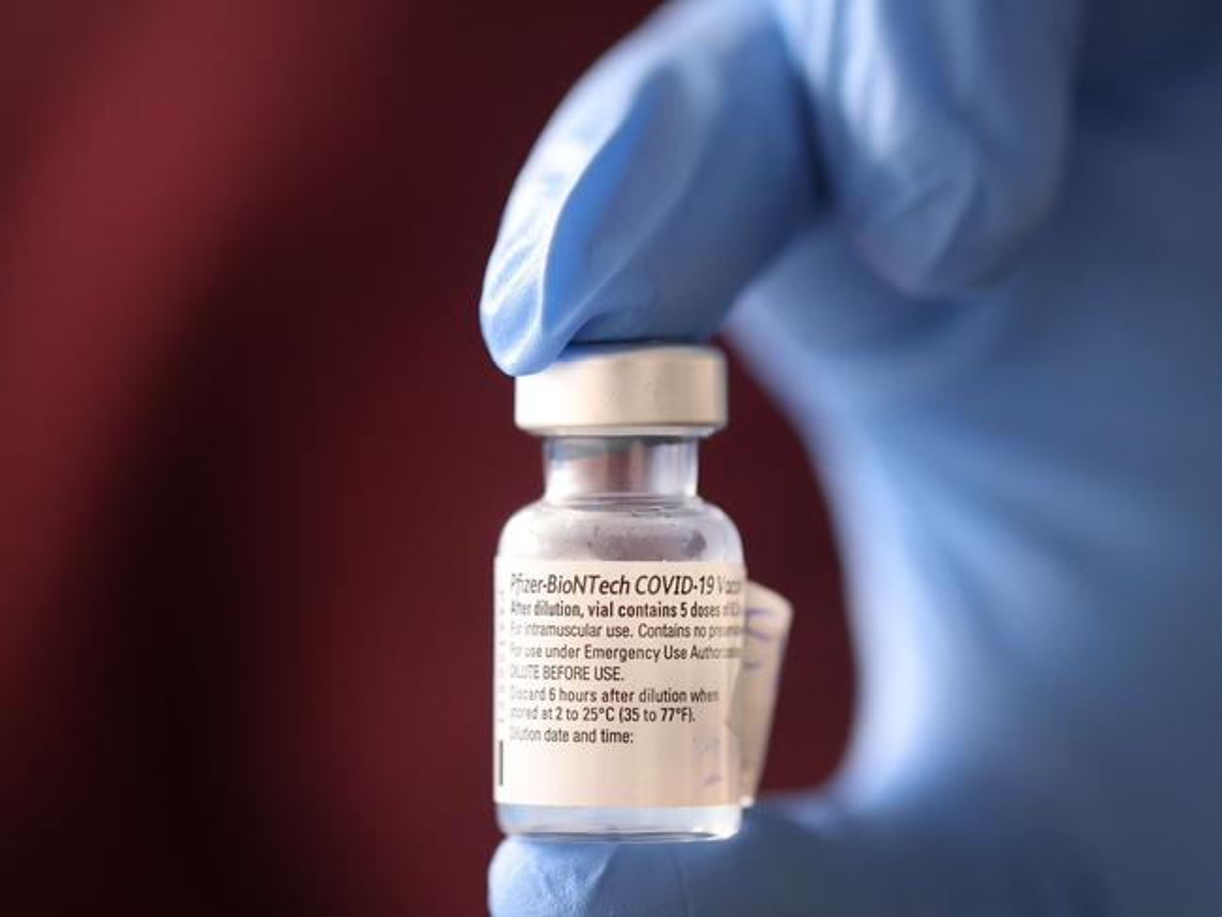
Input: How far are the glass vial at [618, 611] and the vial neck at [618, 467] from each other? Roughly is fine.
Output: 1 centimeter.
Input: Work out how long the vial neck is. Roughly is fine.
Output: 1 centimeter.
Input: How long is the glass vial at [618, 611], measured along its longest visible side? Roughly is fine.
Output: 3 centimeters.
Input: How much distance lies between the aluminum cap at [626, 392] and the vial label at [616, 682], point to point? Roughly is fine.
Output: 2 centimeters.
